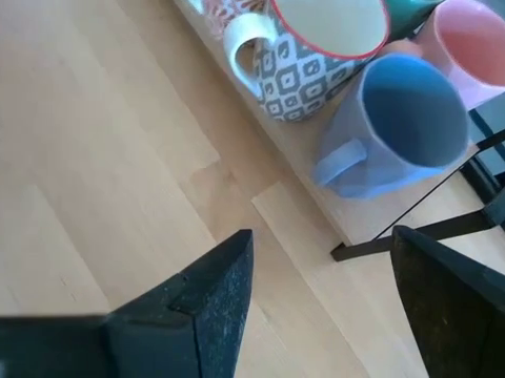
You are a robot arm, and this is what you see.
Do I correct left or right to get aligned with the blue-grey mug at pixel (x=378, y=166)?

Right.

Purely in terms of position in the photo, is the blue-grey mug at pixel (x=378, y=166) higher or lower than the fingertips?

Higher.

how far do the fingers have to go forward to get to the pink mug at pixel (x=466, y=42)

~231 mm.

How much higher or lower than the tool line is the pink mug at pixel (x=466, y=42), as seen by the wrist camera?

Up: 72 mm.

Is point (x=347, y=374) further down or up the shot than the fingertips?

Down.

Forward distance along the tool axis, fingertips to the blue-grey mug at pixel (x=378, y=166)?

~122 mm.

